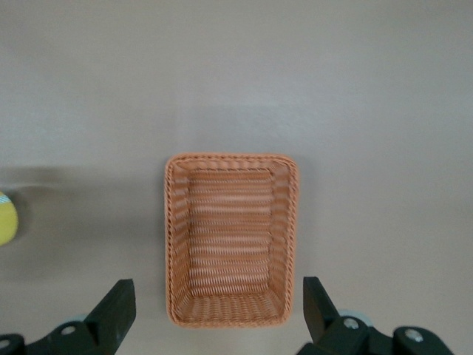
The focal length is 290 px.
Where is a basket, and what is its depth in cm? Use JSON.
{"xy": [230, 237], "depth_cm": 59.5}
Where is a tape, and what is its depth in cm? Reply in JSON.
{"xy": [5, 218], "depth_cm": 53.2}
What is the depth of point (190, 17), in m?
0.537
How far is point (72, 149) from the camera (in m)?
0.565
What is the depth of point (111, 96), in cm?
55.3
